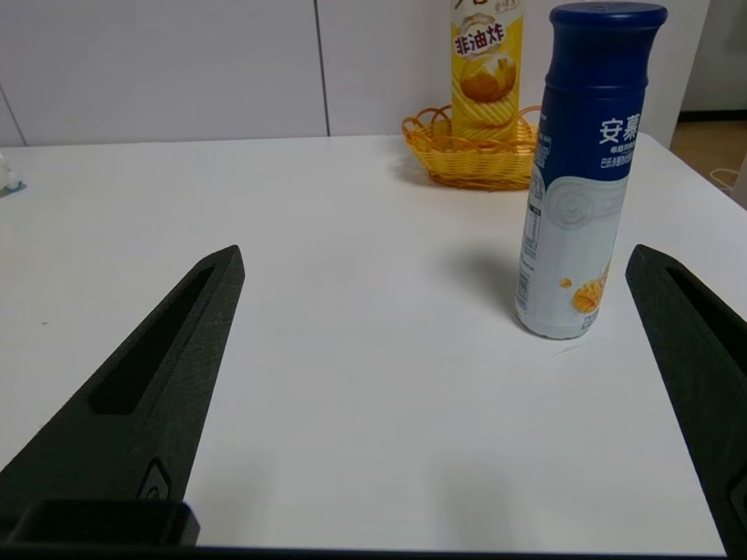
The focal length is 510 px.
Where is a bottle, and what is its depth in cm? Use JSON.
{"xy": [605, 29], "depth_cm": 21.1}
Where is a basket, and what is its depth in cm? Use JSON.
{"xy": [467, 164], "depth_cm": 47.7}
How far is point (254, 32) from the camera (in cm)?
57.9
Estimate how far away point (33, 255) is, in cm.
42.4
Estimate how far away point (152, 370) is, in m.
0.085
